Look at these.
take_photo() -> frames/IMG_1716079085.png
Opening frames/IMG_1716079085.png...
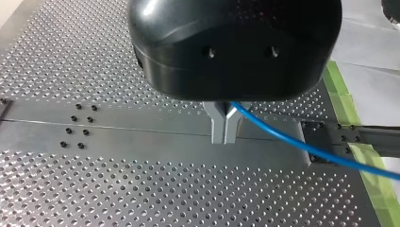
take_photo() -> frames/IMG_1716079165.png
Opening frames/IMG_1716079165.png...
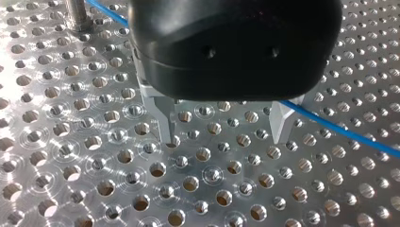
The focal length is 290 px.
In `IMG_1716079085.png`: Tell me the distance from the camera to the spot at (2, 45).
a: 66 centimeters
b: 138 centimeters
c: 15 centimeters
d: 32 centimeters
a: 66 centimeters
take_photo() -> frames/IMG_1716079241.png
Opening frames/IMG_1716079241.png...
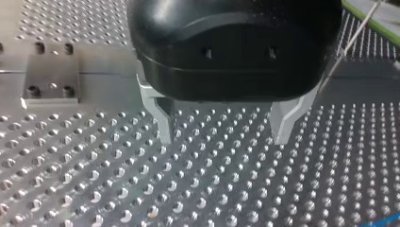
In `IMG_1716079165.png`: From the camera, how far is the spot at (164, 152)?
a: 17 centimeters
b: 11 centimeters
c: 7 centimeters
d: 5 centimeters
a: 17 centimeters
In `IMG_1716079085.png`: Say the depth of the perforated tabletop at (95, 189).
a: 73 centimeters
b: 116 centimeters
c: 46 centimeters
c: 46 centimeters
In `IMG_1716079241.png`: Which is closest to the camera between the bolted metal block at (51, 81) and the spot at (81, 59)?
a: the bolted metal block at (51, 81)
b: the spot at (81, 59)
a: the bolted metal block at (51, 81)
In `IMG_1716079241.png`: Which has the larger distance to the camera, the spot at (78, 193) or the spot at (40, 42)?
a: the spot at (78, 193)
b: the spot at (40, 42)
b: the spot at (40, 42)
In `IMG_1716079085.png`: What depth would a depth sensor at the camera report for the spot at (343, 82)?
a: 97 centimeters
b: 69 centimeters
b: 69 centimeters
